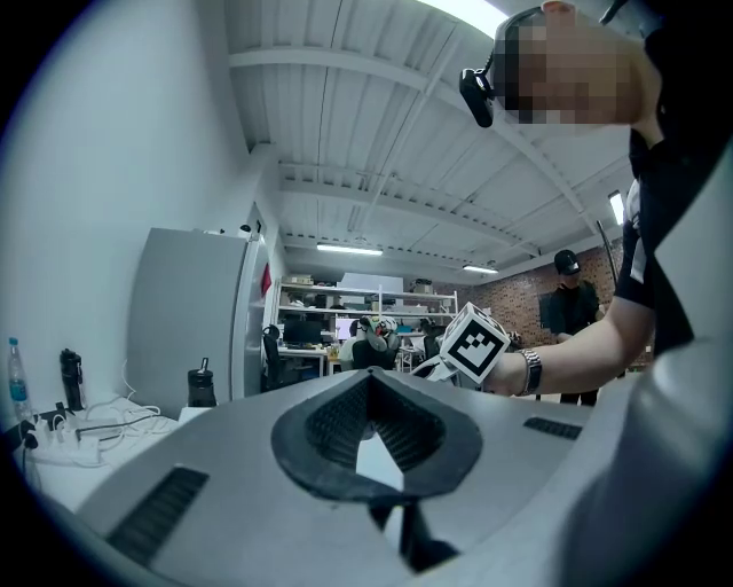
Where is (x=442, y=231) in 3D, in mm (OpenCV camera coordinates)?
(1422, -1081, 3064)

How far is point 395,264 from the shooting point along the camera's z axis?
4.146 meters

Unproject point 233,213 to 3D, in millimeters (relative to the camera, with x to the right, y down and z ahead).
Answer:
(-1093, -602, 1141)

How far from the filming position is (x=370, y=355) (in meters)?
1.496

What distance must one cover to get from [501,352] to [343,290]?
3.227 meters

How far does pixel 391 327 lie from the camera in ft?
5.025

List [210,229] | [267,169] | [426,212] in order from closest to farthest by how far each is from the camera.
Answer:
[210,229]
[267,169]
[426,212]

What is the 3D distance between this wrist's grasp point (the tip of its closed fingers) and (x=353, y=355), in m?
1.519

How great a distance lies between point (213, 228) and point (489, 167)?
2.832 meters

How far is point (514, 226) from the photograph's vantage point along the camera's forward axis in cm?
257.6

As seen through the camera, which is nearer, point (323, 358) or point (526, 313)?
point (323, 358)

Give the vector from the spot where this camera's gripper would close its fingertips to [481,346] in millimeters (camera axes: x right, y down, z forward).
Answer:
(126, 16, 68)

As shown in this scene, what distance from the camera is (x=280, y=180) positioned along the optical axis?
182.0 cm

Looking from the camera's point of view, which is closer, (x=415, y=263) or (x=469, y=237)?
(x=469, y=237)

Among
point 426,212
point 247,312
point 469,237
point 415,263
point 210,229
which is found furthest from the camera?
point 415,263

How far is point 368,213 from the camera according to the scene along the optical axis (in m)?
2.253

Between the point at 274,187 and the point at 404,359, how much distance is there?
11.313 ft

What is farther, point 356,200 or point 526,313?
point 526,313

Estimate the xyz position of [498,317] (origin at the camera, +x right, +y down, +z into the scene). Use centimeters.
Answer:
(365.6, 81.5, 414.9)

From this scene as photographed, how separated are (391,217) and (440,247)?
5.214 feet

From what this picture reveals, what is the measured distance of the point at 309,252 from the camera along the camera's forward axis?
12.178 feet

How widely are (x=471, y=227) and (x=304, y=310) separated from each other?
329.8 cm

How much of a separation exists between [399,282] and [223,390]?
13.287ft

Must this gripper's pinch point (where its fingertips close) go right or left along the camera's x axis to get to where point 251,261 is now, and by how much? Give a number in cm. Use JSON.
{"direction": "left", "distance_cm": 47.3}

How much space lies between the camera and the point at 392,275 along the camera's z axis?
420.0cm

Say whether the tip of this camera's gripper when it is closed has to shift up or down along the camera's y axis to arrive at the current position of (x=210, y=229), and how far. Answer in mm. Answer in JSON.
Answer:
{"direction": "up", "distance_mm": 487}

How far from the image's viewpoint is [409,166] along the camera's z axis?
1754mm
